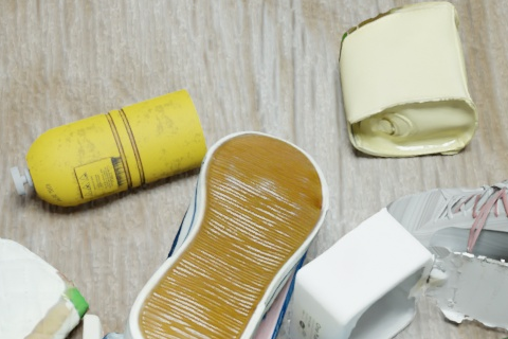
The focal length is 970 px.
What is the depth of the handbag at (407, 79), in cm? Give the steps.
Edges: (407, 5), (407, 156)
Physical size ≈ 13.4 cm
Size in pixels = 156 - 5 = 151 px
Depth = focal length × physical size / size in pixels = 970 × 13.4 / 151 = 86.1 cm
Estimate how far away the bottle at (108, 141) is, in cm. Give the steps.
Edges: (13, 182), (202, 126)
Physical size ≈ 17.1 cm
Size in pixels = √((202 - 13)² + (182 - 126)²) = 197 px
Depth = focal length × physical size / size in pixels = 970 × 17.1 / 197 = 84.2 cm
